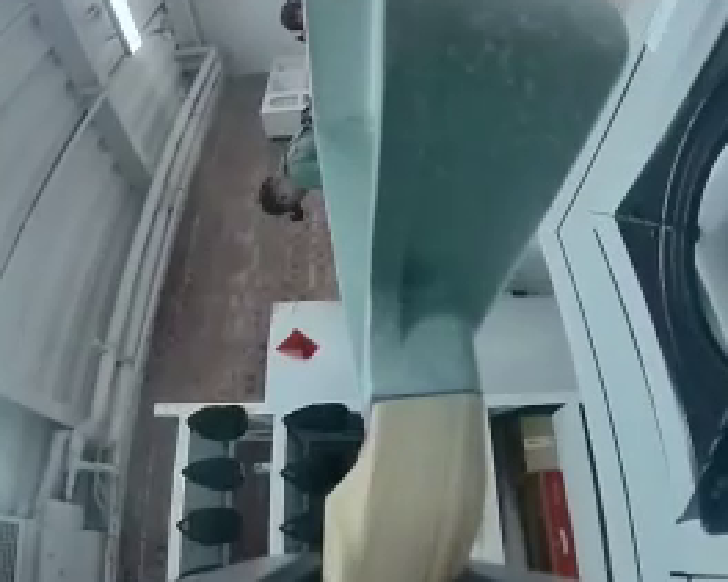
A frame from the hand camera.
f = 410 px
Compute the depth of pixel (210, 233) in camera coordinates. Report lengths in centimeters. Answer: 312.6 cm
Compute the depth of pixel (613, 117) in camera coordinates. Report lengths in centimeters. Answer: 38.8 cm
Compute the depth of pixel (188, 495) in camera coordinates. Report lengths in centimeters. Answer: 152.4 cm
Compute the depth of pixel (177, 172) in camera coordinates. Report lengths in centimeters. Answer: 315.7 cm
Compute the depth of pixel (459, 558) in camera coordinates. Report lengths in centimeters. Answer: 8.0 cm
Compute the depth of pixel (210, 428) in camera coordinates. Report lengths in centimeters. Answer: 160.5 cm
